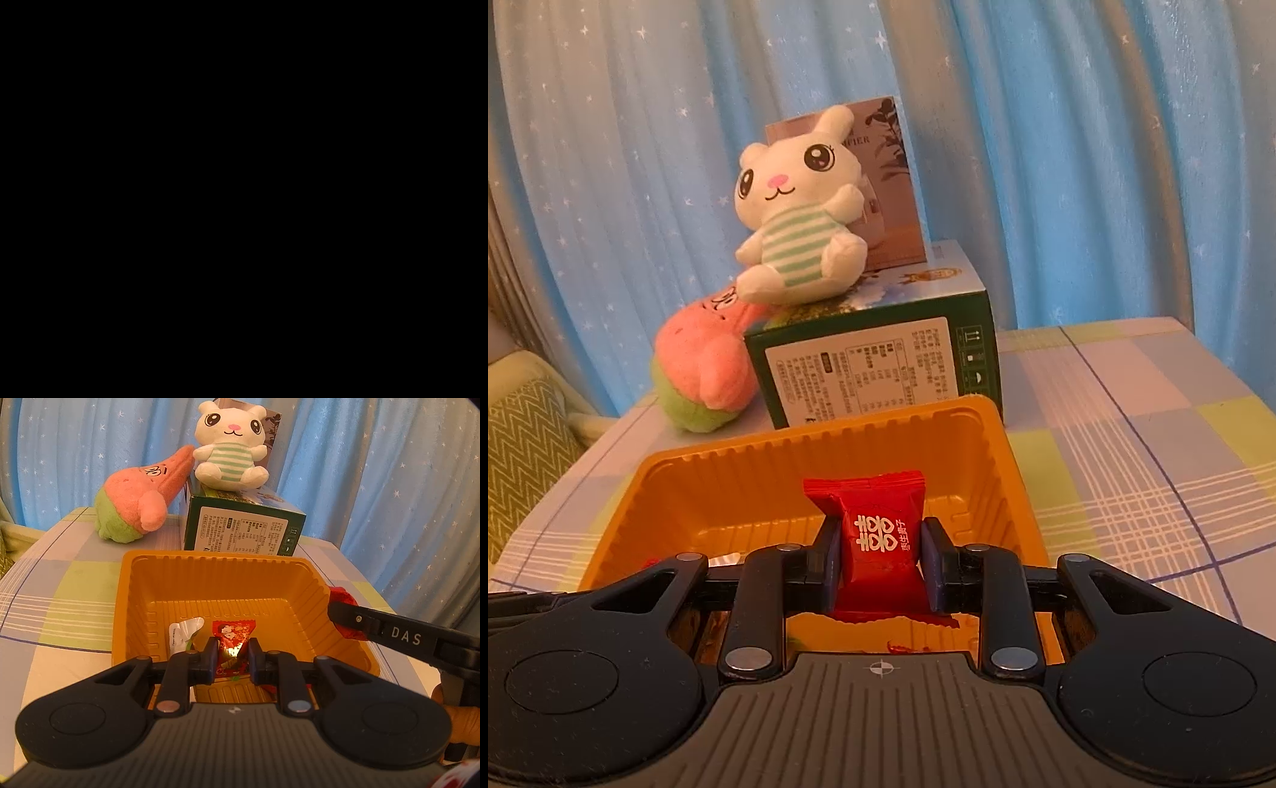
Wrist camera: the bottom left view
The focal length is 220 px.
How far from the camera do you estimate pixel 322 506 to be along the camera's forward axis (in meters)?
0.669

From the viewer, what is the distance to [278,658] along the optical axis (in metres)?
0.098

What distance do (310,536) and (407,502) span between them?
15.88 inches

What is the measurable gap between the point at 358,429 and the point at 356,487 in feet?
0.624

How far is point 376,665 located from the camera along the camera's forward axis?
21.2 centimetres

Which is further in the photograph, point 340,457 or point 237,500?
point 340,457

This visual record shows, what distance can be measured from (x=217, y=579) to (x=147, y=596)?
96mm

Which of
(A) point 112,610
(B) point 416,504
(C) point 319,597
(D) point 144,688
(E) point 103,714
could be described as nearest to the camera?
(E) point 103,714

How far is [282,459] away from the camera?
0.531 meters

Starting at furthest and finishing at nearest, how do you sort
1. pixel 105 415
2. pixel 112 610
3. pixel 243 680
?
pixel 105 415
pixel 112 610
pixel 243 680

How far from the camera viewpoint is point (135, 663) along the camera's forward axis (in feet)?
0.285

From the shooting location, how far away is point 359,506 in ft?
2.142

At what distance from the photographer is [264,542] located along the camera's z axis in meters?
0.381

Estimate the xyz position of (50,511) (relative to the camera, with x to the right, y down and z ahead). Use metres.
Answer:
(-0.847, -0.351, 0.726)

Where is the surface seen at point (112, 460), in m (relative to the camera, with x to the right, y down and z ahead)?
(-0.401, -0.419, 0.570)

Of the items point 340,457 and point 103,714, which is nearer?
point 103,714

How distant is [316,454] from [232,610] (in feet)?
1.990

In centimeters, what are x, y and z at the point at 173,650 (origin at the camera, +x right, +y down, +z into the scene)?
(-6.3, 6.6, 22.3)

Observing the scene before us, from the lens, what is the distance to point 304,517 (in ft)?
1.211

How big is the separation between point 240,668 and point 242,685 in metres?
0.102

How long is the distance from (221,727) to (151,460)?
0.772m

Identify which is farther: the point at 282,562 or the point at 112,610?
the point at 282,562

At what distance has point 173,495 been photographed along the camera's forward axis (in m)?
0.411
